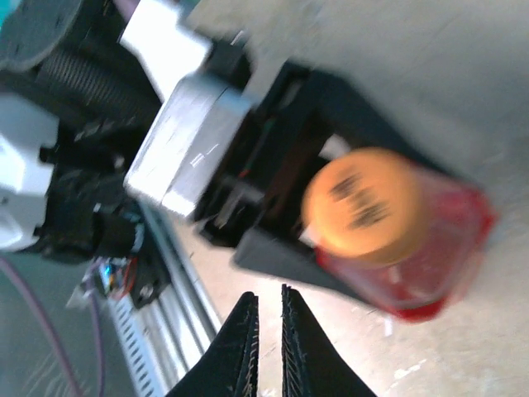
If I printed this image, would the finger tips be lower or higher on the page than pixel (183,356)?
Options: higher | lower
higher
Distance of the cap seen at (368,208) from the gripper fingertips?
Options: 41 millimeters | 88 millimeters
41 millimeters
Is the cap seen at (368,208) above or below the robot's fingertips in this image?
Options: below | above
above
